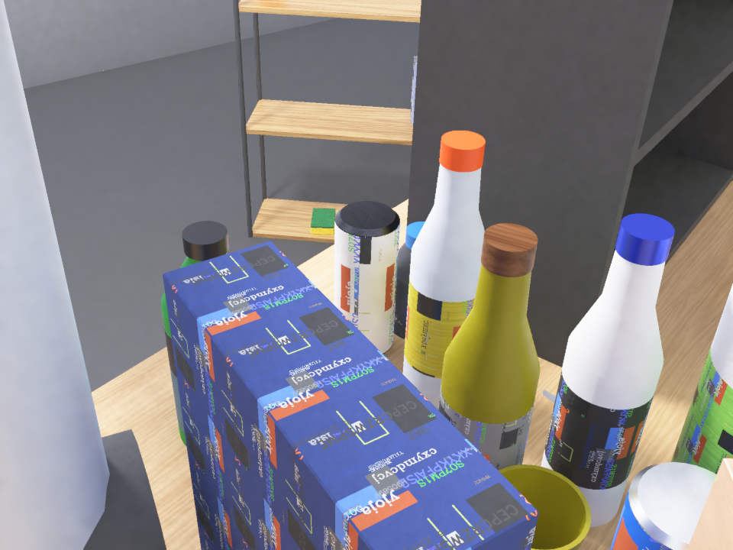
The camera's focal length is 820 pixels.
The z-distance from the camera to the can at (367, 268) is 66.3 centimetres.
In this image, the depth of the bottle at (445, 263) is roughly 58.8 centimetres.
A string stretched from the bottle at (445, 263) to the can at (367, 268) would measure 9.4 centimetres.
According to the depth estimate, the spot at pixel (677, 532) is 43.1 centimetres from the camera.
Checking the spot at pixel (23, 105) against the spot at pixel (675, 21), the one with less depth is the spot at pixel (23, 105).
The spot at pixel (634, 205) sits 93.4 centimetres from the camera.
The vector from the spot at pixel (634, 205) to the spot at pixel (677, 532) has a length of 56.5 centimetres.
